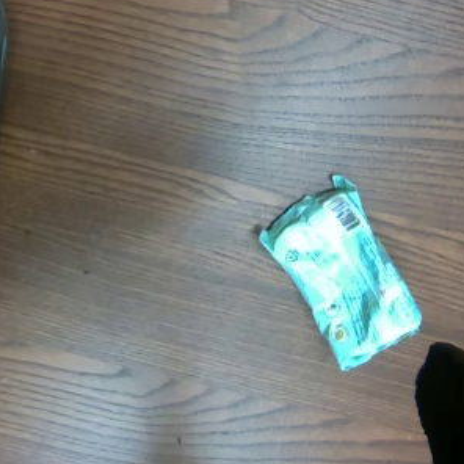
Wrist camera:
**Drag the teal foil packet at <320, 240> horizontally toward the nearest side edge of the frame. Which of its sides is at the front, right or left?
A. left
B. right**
B

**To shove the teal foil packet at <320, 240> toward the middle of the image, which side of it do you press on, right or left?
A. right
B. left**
A

